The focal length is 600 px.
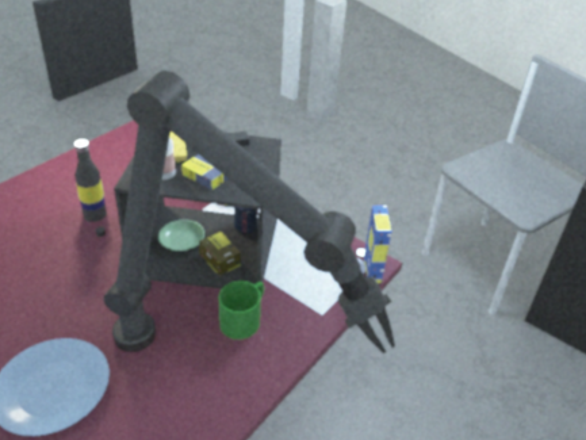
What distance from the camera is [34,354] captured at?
1.291 metres

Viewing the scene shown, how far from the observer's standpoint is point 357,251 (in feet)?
5.183

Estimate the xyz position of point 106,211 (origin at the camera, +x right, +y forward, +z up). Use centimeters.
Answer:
(-49.7, 163.7, 2.5)

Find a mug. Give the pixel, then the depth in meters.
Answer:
(240,301), 1.405 meters

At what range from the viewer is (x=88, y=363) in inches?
50.60

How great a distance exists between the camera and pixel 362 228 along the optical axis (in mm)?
2664

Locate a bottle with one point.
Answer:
(89, 184)

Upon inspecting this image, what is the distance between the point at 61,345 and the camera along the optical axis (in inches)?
51.49

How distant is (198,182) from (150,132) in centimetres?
39.8

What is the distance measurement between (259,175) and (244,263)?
0.637m

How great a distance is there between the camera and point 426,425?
1.962 metres

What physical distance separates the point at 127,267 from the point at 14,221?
0.612 metres

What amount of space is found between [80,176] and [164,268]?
1.035ft

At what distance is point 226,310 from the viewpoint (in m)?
1.304

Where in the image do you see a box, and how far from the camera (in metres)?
[219,253], 1.476 metres

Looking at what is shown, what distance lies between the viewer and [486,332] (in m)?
2.255

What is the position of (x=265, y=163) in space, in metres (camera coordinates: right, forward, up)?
(-0.062, 1.395, 0.134)
